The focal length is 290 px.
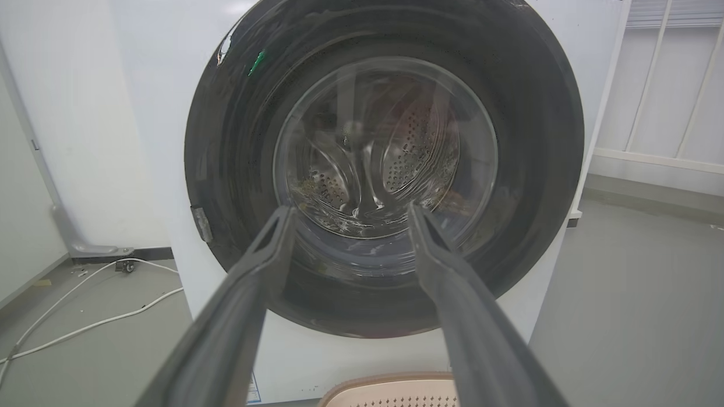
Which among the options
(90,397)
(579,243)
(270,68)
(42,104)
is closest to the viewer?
(270,68)

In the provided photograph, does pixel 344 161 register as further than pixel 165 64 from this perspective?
Yes

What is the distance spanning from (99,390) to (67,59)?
2.865ft

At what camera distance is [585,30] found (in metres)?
0.346

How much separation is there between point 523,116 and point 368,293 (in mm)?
320

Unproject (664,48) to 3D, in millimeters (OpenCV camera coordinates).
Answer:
(1429, -730, 1268)

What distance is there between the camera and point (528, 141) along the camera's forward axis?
1.182ft

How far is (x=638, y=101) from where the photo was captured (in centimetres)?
141.4

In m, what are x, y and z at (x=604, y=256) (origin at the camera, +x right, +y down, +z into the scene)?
(0.878, 0.193, 1.034)

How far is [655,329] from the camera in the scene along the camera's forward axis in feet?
2.407

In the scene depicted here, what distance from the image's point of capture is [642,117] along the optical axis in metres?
1.427

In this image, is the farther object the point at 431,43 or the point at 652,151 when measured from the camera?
the point at 652,151

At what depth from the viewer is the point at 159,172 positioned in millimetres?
351

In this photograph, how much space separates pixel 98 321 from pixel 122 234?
323 millimetres

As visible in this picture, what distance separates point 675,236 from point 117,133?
2.102 metres

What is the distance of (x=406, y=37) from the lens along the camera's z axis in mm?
305

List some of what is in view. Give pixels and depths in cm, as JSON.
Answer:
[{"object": "door", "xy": [231, 169], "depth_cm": 34.1}]

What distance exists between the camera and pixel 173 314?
81.1cm
